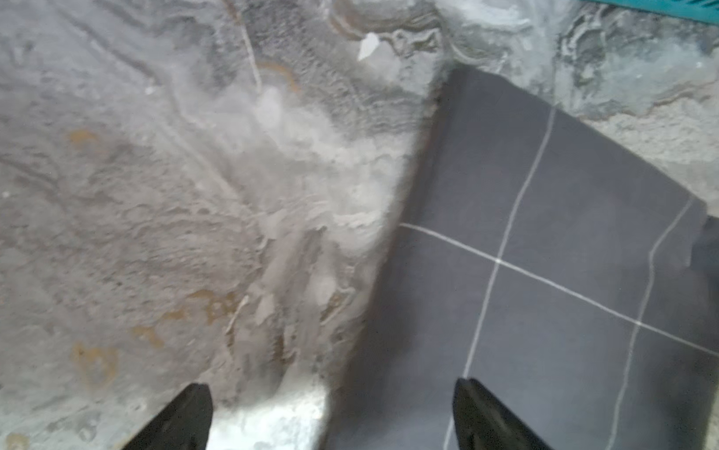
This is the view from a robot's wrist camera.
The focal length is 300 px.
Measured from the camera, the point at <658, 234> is 0.160 m away.
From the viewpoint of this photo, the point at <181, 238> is 0.103 m away.
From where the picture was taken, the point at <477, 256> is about 0.131 m away.
